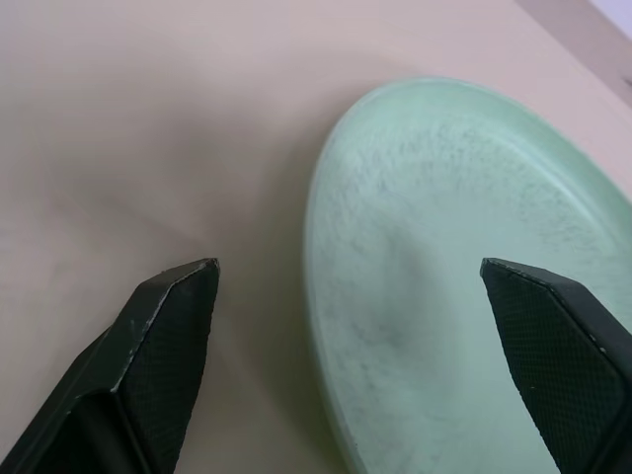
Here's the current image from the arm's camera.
Please report the distance between the lens and the surface at (252, 174).
12.4 cm.
What distance separates the surface at (218, 239) from the camera?
10.8 cm.
the depth at the surface at (419, 232)?
14.1 cm.
Work out how far the surface at (146, 239) is from the camera's viewpoint.
10.0 cm.
Estimate how far the surface at (146, 239) lies from the surface at (252, 174) in the physical scene.
4.0 cm.
camera to the surface at (592, 187) distance pls
20.5 cm.
does the surface at (446, 187) exceed 8 cm in distance from the camera
(yes/no)
Yes.
